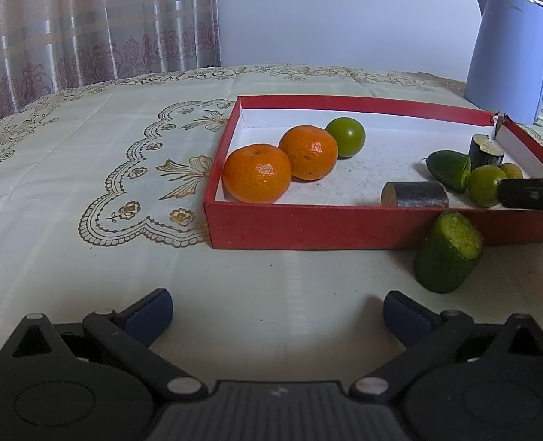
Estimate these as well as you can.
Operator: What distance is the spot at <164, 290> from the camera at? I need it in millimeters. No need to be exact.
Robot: Somewhere near 138 millimeters.
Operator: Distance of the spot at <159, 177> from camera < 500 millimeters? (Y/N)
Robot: Y
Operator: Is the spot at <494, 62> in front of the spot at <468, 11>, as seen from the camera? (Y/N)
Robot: Y
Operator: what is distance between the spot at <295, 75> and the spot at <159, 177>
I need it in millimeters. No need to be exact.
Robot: I get 356 millimeters.
